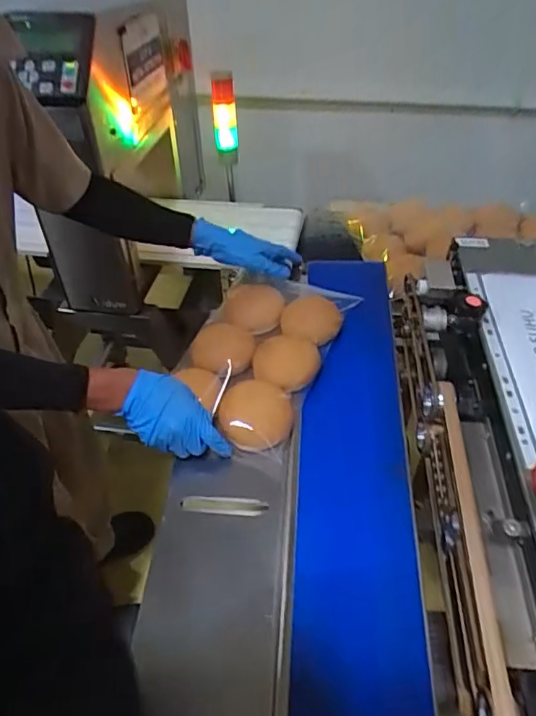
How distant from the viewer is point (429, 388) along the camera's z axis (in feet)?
2.120

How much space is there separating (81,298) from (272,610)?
0.785m

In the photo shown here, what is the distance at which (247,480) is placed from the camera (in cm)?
66.8

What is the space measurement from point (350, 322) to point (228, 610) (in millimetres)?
459

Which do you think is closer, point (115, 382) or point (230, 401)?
point (115, 382)

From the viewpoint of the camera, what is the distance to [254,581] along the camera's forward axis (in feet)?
1.879

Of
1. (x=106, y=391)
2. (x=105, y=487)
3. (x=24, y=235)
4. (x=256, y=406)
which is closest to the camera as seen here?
(x=106, y=391)

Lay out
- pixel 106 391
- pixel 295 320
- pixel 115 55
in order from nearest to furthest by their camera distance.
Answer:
pixel 106 391
pixel 295 320
pixel 115 55

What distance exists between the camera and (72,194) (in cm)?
75.9

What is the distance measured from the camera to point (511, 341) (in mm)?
624

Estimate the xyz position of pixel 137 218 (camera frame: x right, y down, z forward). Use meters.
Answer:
(-0.193, -0.206, 0.781)

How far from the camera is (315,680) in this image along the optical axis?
0.622 m

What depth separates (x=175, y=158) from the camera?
121.7 centimetres

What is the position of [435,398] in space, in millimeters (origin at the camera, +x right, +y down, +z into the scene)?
(202, 49, 638)

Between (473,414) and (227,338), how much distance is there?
0.345 m

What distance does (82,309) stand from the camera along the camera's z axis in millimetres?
1125

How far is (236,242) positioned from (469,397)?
1.320 feet

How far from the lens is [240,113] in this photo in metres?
1.513

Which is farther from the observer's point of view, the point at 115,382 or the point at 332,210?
the point at 332,210

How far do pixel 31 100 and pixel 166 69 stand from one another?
1.637 ft

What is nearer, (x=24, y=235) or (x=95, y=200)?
(x=95, y=200)

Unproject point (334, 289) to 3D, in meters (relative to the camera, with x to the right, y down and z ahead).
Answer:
(0.110, -0.113, 0.874)

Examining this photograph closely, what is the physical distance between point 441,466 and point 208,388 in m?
0.345
